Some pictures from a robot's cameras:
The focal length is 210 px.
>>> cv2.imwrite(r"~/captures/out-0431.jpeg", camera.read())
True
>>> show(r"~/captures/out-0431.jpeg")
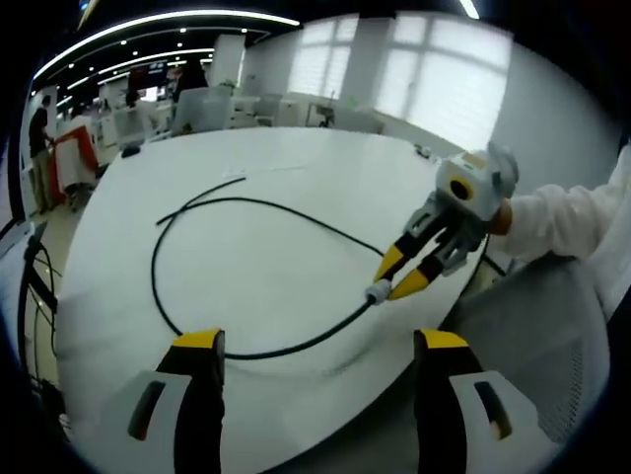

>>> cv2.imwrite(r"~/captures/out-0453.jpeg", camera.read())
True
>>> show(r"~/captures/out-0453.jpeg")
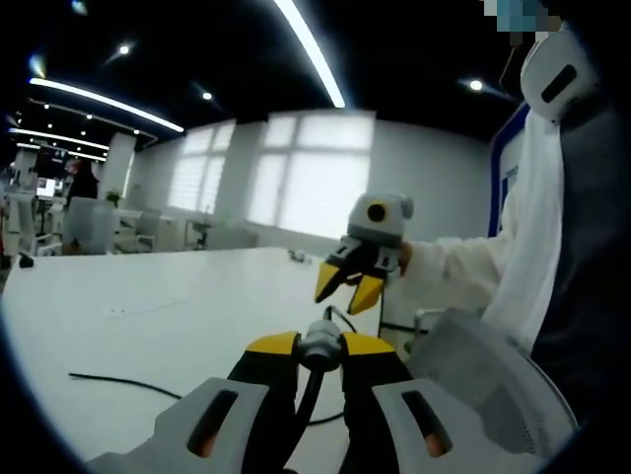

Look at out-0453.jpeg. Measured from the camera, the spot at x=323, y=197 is 2.509 m away.
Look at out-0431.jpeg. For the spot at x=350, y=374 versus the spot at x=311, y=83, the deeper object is the spot at x=311, y=83.
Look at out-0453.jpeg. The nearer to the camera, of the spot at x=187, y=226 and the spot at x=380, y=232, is the spot at x=380, y=232.
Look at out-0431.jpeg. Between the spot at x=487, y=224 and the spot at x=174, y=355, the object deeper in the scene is the spot at x=487, y=224.
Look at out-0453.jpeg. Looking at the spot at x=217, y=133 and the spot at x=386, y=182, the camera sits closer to the spot at x=386, y=182.
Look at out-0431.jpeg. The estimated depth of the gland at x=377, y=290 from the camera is 0.212 m.
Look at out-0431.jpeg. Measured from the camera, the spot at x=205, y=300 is 0.243 m away.
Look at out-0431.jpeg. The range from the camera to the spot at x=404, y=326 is 0.270 m.
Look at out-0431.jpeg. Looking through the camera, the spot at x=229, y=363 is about 0.189 m away.
